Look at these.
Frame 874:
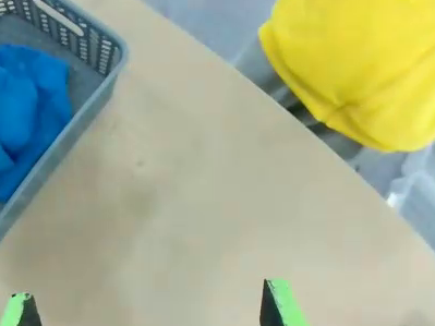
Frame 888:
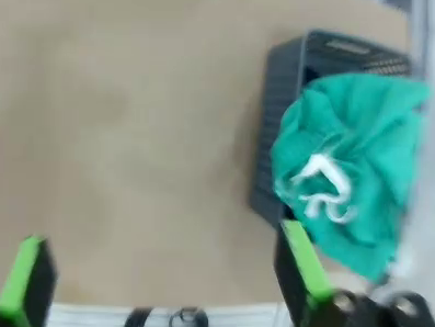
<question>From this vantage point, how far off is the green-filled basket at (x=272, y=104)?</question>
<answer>60.9 cm</answer>
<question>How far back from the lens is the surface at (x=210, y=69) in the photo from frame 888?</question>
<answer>61.2 cm</answer>
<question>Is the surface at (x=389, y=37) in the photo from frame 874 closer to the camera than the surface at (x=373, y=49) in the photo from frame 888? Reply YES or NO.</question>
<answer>YES</answer>
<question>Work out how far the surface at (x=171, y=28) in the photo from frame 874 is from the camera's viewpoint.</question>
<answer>54.2 cm</answer>
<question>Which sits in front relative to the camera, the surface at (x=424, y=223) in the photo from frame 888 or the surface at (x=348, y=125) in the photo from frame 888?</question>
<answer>the surface at (x=348, y=125) in the photo from frame 888</answer>
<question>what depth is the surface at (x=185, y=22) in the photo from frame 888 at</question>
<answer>58.8 cm</answer>
